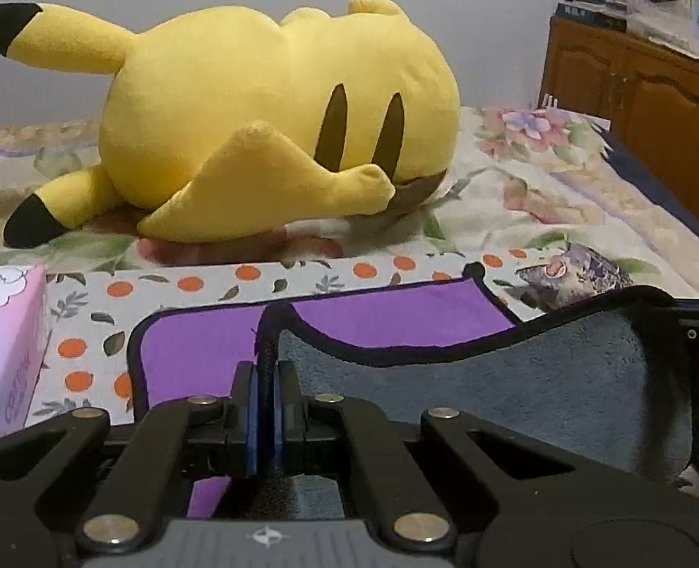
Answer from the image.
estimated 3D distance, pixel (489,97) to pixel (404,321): 162.1 centimeters
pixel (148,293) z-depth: 38.6 centimeters
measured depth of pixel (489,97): 178.4 centimeters
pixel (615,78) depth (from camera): 146.7 centimeters
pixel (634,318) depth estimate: 25.9 centimeters
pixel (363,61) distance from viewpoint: 49.6 centimeters
